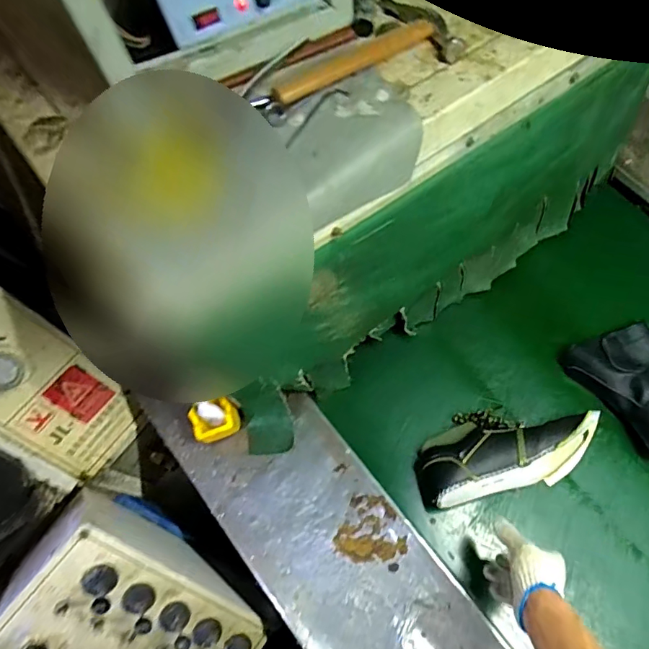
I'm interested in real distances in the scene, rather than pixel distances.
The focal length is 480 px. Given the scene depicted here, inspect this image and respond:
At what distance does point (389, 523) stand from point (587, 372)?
1.445ft

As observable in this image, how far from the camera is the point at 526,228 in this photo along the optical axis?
0.870 m

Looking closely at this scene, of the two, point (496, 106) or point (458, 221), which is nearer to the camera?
point (496, 106)

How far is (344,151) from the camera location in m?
0.563

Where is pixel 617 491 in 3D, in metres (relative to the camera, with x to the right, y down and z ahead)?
(0.487, 0.275, 0.705)

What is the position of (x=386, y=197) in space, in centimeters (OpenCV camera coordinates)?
(8.1, -15.5, 61.8)

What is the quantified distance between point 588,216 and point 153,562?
1001mm

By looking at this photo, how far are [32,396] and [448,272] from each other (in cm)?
72.1

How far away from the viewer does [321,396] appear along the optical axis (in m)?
0.866

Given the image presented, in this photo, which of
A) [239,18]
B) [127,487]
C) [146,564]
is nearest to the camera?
[239,18]

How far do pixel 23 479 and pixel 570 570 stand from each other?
89.7cm

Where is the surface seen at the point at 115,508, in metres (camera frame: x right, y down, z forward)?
(-0.336, 0.303, 0.802)

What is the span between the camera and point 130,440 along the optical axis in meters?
0.923

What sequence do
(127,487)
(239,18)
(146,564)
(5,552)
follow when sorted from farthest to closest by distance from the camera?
(127,487), (5,552), (146,564), (239,18)

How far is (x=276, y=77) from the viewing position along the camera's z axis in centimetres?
62.5

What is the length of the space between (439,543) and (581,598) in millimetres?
237

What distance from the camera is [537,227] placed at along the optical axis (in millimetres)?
894

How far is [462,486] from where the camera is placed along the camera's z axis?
67.9 centimetres

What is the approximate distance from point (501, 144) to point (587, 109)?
19.6 cm

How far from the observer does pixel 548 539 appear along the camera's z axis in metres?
0.692

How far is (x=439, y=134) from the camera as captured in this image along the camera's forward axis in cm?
60.2

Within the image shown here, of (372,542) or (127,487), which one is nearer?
(372,542)

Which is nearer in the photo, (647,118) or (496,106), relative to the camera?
(496,106)
